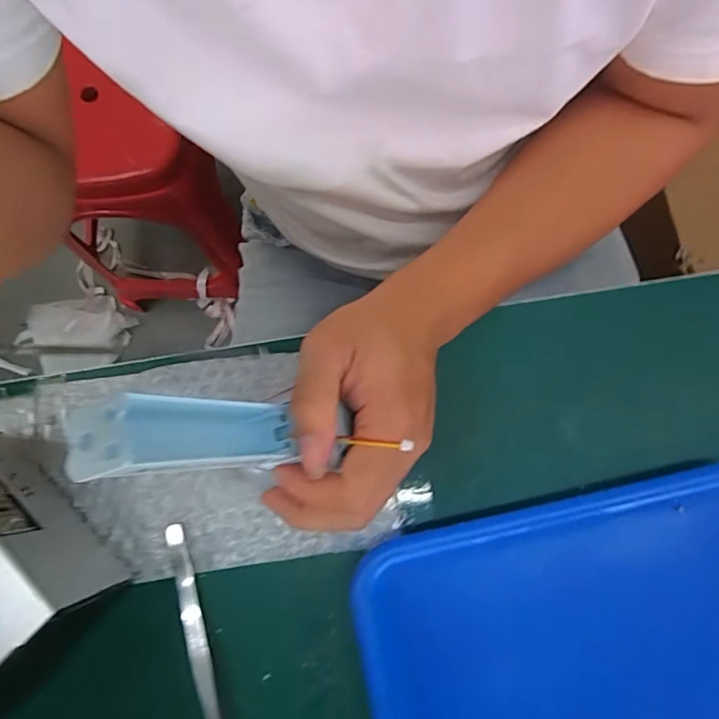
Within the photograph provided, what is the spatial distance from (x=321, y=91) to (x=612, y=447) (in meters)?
0.260

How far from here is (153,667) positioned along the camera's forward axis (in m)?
0.306

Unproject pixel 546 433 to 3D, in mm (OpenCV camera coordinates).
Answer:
(114, 45, 307)

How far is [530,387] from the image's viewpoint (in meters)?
0.312

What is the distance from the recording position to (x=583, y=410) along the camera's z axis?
31.0cm

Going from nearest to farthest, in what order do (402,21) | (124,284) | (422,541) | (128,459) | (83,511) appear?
(128,459)
(402,21)
(422,541)
(83,511)
(124,284)

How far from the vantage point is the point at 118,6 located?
215mm

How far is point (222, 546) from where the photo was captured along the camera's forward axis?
0.992 feet

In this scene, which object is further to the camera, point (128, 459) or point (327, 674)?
point (327, 674)

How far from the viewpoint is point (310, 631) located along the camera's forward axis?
29.5 centimetres

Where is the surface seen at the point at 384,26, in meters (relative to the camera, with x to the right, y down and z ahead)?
(0.011, -0.147, 0.223)

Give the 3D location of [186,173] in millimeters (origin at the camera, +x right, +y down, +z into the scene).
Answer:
(-234, -252, 693)

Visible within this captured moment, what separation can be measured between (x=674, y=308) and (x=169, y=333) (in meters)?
1.024

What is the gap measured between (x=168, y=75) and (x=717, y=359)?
35.5cm

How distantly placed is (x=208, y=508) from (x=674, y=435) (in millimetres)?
282

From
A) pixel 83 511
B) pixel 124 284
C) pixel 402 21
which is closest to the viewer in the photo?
pixel 402 21

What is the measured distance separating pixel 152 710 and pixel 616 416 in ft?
1.055

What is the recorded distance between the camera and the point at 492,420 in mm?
309

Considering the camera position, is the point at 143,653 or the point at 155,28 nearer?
the point at 155,28

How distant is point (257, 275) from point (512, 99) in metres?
0.307

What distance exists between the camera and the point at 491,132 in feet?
0.955

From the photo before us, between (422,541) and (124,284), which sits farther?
(124,284)

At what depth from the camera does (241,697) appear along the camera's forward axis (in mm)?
290
